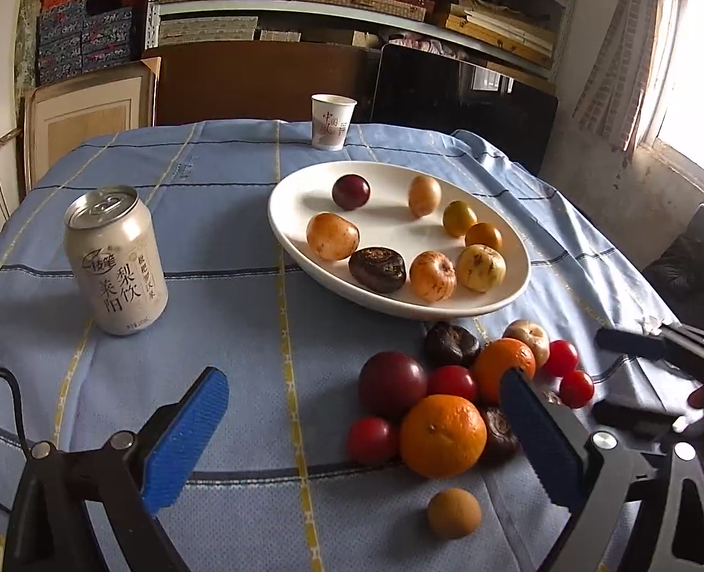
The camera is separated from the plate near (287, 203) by 12.1 inches.
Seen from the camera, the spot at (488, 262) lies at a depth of 10.0 inches.
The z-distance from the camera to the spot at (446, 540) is 5.3 inches.
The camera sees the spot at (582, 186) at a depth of 52.2 inches.
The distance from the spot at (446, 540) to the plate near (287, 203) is 11.7 inches.
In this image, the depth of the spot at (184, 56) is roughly 36.1 inches.
